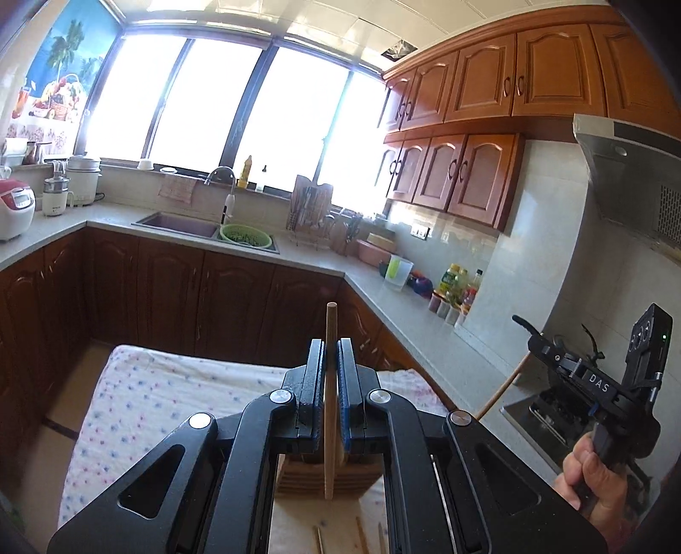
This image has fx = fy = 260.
Find the white dotted cloth. Give the pixel, then the depth in m.
x=141, y=392, 0.36 m
